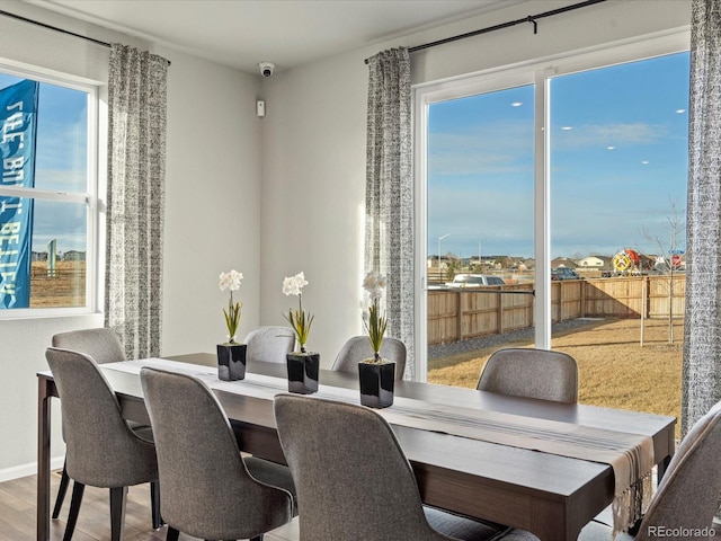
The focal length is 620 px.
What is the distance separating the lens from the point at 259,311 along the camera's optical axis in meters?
5.15

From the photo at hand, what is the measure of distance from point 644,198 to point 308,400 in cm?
253

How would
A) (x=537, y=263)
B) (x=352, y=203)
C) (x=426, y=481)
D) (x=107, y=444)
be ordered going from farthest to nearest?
(x=352, y=203) > (x=537, y=263) > (x=107, y=444) > (x=426, y=481)

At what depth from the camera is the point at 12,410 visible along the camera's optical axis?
12.2 ft

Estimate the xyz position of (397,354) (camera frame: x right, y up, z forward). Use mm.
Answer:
(170, -389, 2891)

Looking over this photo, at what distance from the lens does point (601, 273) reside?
3.49m

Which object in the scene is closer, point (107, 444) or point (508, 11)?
point (107, 444)

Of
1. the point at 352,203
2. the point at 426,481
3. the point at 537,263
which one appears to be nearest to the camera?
the point at 426,481

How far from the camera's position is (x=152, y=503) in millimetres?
2975

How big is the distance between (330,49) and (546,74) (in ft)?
5.24

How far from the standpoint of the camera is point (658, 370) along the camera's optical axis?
10.9 ft

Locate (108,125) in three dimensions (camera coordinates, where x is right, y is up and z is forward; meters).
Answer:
(-1.61, 0.93, 3.99)

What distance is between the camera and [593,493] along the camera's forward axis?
1434 millimetres

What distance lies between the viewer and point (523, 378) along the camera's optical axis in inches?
99.8

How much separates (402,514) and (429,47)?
10.7ft

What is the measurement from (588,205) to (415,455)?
2.39 metres

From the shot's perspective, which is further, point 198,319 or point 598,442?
point 198,319

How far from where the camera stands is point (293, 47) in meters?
4.43

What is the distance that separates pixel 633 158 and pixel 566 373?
5.03 feet

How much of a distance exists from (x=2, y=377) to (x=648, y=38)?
405 centimetres

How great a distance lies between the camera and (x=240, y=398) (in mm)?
2338

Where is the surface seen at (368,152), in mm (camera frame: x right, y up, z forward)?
(57, 791, 4191)
